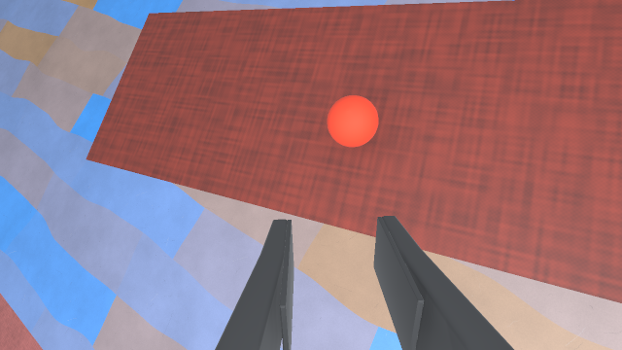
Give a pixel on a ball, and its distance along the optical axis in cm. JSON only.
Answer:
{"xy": [353, 121], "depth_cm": 21.4}

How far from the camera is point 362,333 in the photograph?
211 millimetres

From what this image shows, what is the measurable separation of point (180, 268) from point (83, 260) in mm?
139

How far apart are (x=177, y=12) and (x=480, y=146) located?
0.410m

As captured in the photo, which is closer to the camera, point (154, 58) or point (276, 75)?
point (276, 75)

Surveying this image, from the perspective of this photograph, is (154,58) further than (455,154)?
Yes

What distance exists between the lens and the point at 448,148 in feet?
0.740

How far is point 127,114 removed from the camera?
0.360 metres

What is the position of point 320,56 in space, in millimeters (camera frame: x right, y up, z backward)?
(10, 122, -289)

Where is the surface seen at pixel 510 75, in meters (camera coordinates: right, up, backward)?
(0.161, 0.080, -0.225)

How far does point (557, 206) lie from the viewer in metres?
0.193

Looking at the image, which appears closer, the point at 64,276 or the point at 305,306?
the point at 305,306

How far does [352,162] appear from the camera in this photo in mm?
248

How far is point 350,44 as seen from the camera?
0.281m

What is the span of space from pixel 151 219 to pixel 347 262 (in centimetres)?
21.9

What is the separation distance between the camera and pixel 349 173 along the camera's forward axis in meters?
0.246

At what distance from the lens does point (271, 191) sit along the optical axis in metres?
0.266

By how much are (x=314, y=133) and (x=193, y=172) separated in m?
0.139
